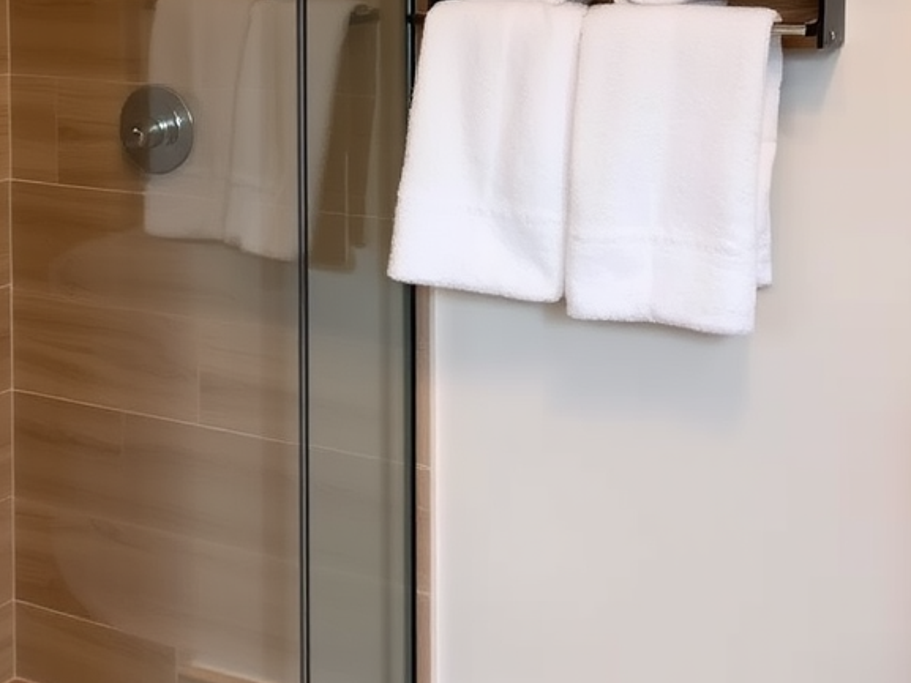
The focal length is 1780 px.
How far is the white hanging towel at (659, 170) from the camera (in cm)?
205.1
